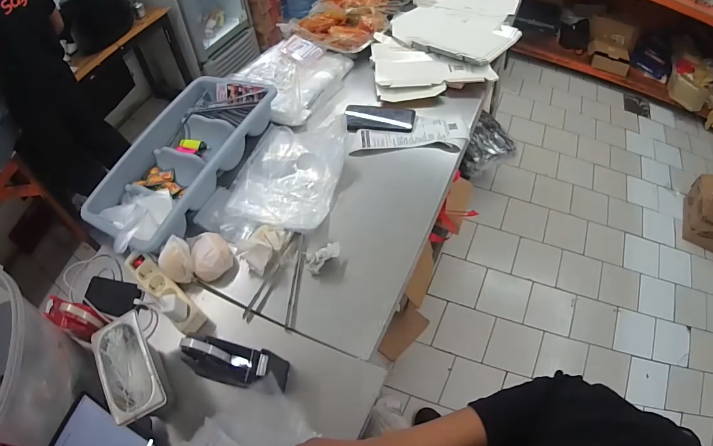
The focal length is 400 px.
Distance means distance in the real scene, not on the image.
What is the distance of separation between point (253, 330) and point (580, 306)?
4.478ft

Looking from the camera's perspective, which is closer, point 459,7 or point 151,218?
point 151,218

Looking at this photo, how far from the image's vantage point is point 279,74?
3.526 feet

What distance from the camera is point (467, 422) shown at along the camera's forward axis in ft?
1.034

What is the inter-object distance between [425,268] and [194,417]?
0.928m

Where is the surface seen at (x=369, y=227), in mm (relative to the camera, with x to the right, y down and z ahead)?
(26, 8, 789)

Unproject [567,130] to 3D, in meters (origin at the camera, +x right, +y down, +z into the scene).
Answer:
(1.219, -0.532, 2.060)

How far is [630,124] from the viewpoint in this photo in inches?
81.69

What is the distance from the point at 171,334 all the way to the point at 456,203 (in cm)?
105.2

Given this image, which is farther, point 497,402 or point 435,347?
point 435,347

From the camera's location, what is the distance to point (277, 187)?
2.811ft

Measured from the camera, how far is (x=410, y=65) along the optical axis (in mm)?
1055

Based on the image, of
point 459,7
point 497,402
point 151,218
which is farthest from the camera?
point 459,7

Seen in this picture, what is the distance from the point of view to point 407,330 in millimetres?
1359

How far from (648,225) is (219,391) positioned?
1991 millimetres

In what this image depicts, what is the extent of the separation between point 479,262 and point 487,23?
96.9 cm

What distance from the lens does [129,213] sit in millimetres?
758

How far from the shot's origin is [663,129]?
201.0 cm

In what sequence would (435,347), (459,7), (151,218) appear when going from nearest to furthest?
(151,218) < (459,7) < (435,347)

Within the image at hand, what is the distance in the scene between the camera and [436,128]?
2.947ft

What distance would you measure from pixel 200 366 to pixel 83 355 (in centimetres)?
23.7

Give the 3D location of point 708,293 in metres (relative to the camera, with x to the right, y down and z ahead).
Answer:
(1.649, 0.374, 1.334)
